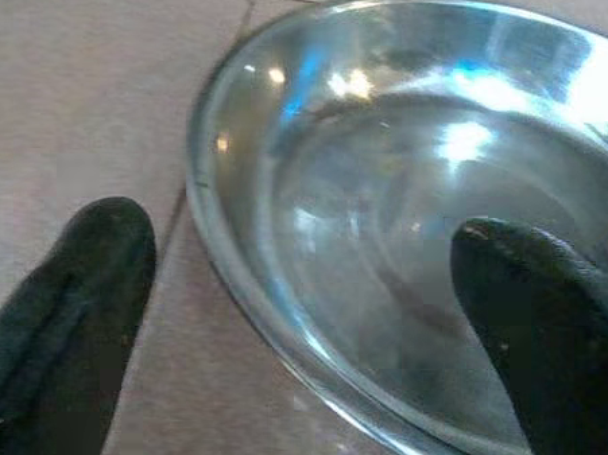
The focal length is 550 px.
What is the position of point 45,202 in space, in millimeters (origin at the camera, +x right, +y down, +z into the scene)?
(-73, -7, 149)

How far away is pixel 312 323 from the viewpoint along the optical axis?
0.131 m

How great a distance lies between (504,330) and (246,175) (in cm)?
8.3

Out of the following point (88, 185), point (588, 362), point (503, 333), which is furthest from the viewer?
point (88, 185)

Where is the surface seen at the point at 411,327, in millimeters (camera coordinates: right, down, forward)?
(27, 25, 138)

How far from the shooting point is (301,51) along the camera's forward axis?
6.62 inches

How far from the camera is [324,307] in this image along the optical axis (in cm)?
13.7

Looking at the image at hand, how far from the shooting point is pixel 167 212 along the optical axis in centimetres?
15.2

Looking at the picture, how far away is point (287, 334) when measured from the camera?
9.5 cm

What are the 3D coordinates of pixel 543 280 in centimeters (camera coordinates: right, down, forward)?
(3.4, 0.8, 7.8)

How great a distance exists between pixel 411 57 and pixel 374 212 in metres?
0.065

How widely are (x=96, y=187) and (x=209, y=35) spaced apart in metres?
0.090

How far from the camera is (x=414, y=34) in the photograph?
7.35 inches

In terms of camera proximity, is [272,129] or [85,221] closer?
[85,221]

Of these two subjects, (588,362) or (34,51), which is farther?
(34,51)

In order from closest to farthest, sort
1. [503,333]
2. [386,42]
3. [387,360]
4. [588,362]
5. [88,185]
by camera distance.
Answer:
[588,362], [503,333], [387,360], [88,185], [386,42]

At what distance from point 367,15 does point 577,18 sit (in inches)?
5.80

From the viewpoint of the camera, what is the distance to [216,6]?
0.748 ft

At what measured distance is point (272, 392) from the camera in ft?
0.403

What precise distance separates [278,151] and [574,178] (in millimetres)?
101

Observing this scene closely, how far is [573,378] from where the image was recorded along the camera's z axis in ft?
0.236

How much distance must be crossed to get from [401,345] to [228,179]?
0.060 m

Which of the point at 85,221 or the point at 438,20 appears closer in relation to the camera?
the point at 85,221
